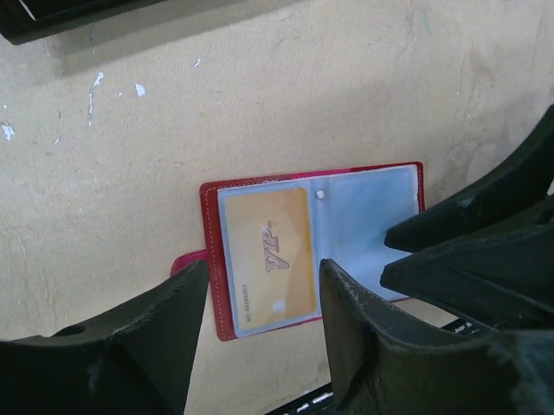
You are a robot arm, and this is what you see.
depth from camera for point [0, 106]
(in metres) Reply in plain English.

0.175 m from the camera.

Is point [428, 163] farther from the camera than point [109, 342]? Return a boolean.

True

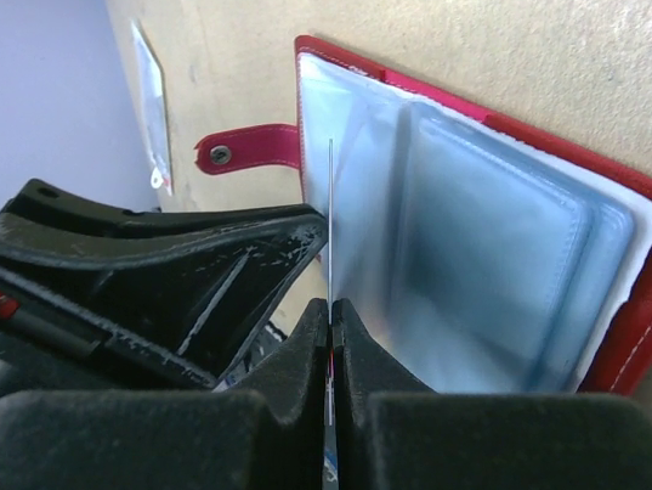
depth from camera for point [30, 147]
(in metres) Reply in plain English.

0.633 m from the camera.

Is point [396, 225] farther from the camera than point [580, 28]? Return a boolean.

True

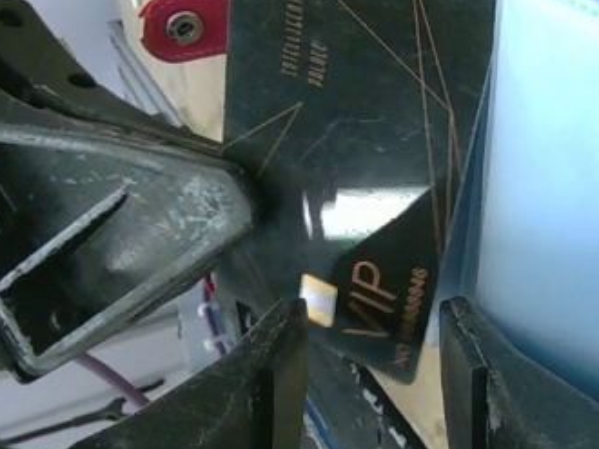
depth from camera for point [289, 33]
(in metres) Reply in plain English.

0.135 m from the camera.

Is point [229, 40] farther from the camera than point [29, 77]? Return a boolean.

False

